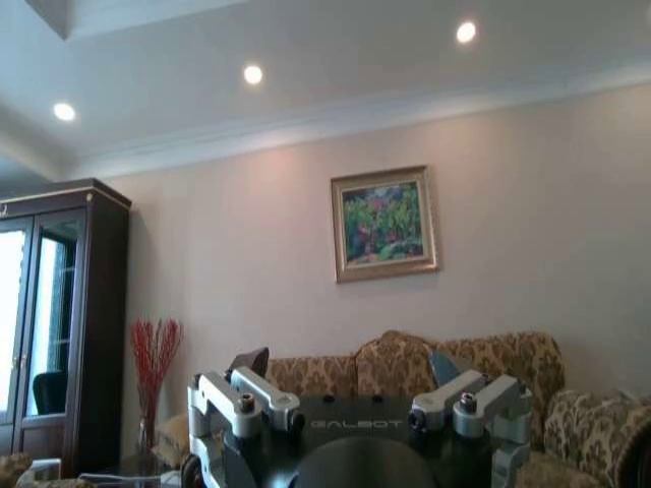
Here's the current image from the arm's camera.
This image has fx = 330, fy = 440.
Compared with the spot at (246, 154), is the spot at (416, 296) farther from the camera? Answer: No
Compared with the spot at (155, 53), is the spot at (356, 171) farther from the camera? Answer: Yes
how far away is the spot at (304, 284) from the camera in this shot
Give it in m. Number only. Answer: 2.65
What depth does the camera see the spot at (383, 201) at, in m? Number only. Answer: 2.67
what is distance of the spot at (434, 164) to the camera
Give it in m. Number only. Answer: 2.69
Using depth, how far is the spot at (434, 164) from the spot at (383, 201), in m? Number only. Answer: 0.48
